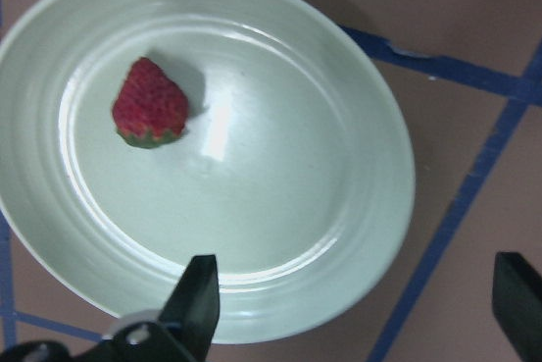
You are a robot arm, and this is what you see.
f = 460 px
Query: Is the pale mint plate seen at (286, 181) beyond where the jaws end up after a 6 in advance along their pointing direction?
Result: no
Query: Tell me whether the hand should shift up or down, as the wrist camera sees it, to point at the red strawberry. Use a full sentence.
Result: From the wrist cam's viewpoint, getting the tool on the red strawberry means going up.
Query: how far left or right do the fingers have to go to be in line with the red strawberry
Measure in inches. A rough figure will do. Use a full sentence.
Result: The sideways correction needed to align the end effector with the red strawberry is 3 in left.
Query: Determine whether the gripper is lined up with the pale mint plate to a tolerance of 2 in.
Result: yes
